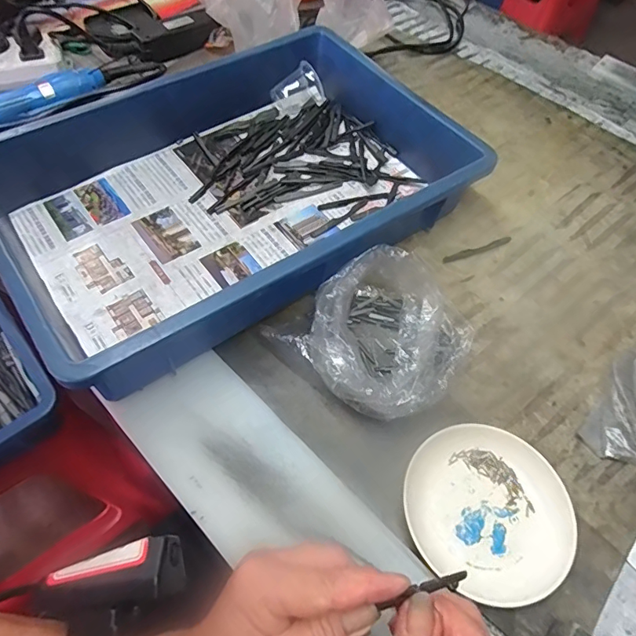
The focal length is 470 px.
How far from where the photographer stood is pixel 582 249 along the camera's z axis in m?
0.505

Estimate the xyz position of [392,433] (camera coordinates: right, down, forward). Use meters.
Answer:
(0.061, 0.094, 0.384)

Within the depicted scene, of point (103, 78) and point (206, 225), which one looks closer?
point (206, 225)

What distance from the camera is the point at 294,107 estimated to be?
58.2 centimetres

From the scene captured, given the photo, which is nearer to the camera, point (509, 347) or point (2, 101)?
point (509, 347)

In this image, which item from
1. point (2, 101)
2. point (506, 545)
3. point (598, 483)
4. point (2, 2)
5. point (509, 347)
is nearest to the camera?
point (506, 545)

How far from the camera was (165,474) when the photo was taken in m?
0.342

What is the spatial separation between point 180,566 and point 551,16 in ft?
6.884

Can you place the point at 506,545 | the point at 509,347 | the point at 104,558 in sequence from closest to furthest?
1. the point at 104,558
2. the point at 506,545
3. the point at 509,347

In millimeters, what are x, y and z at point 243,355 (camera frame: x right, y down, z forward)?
(-67, 33, 415)

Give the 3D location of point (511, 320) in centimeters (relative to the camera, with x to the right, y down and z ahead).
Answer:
(18.4, 0.3, 45.1)

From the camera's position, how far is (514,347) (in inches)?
17.12

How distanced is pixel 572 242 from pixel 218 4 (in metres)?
0.497

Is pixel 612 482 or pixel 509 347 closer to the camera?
pixel 612 482

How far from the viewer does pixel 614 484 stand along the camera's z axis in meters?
0.375

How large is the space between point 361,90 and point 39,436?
0.533 meters

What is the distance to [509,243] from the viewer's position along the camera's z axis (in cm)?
50.0

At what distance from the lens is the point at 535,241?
1.655ft

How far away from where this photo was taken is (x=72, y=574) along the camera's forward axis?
0.248 metres

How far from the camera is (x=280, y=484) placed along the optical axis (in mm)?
348

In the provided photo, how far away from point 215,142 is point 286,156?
0.280 ft

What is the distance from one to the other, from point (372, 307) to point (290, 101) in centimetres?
30.7

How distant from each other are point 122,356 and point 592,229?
0.496 metres
